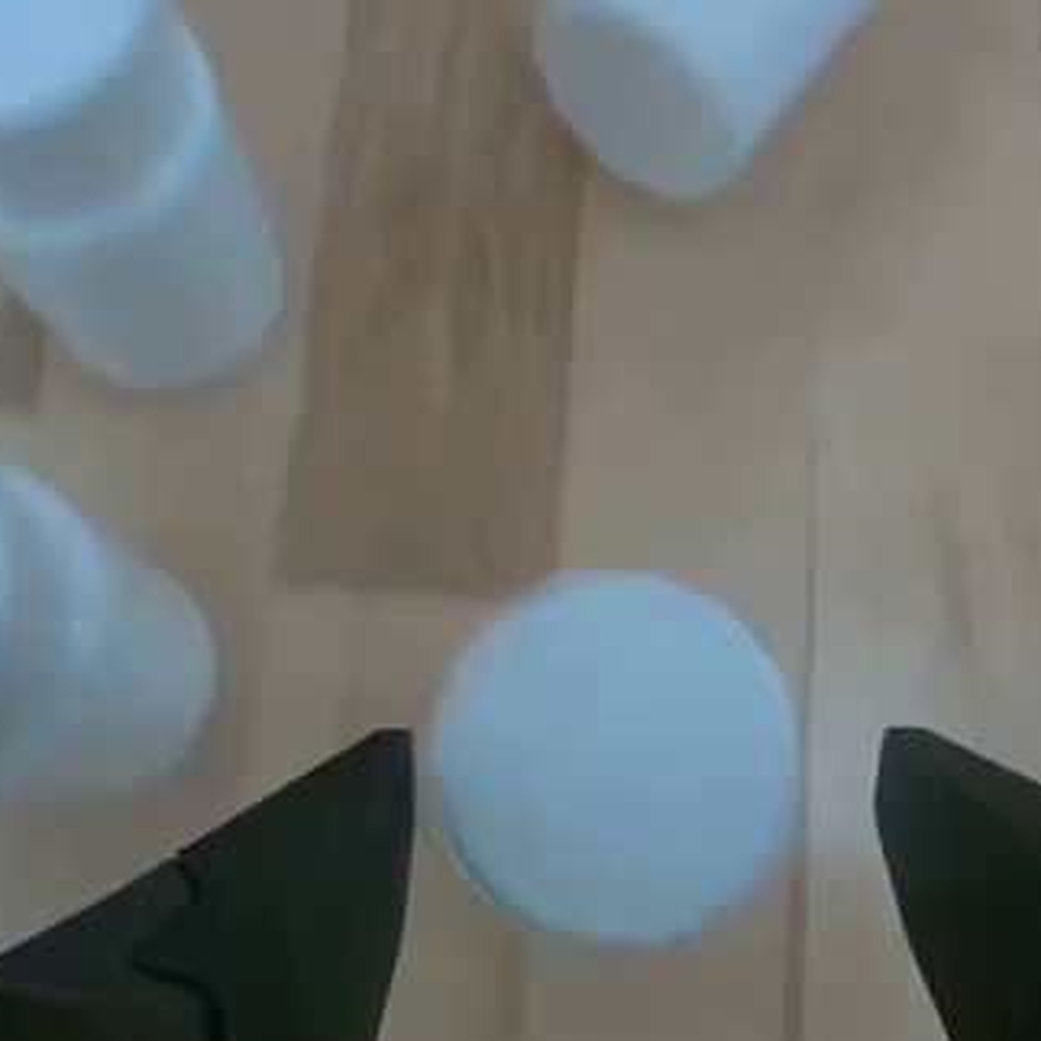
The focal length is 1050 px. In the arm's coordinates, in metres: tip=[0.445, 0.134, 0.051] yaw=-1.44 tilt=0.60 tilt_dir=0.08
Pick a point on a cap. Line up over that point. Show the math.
Cap: pixel (615, 725)
Spot straight below the gripper: (651, 768)
Error right in the picture ≈ -0.005 m
Error up in the picture ≈ 0.003 m
Picture right, in the arm's axes = (cos(yaw), sin(yaw)) = (cos(-1.44), sin(-1.44)) = (0.130, -0.991)
Picture up, in the arm's axes = (-sin(yaw), cos(yaw)) = (0.991, 0.130)
Move = error right * picture right + error up * picture up = -0.005 * (0.130, -0.991) + 0.003 * (0.991, 0.130) = (0.002, 0.005) m
Target = tip + move = (0.445, 0.134) + (0.002, 0.005) = (0.447, 0.139) m
Distance to move = sqrt(0.002^2 + 0.005^2) = 0.005 m
Lined up before moving (within 0.02 m)? 0.005 < 0.02, so yes
